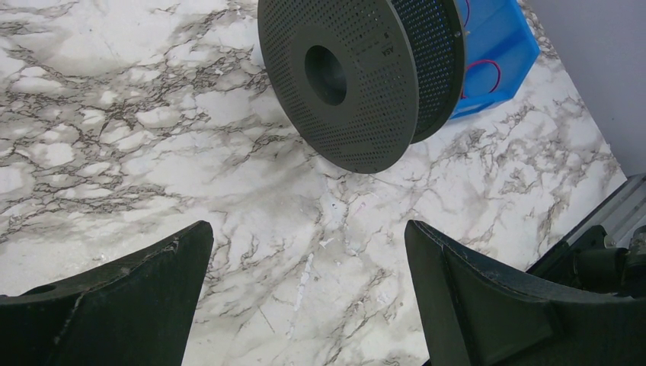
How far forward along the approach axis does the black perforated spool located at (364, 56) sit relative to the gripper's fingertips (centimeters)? About 14.9 centimeters.
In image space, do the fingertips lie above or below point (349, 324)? Above.
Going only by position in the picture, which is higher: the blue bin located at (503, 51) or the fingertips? The blue bin located at (503, 51).
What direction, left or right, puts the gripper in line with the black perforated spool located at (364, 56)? Right.
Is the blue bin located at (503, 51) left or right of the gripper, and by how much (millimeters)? 254 millimeters to the right.
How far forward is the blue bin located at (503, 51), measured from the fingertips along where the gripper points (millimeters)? About 347 millimeters.
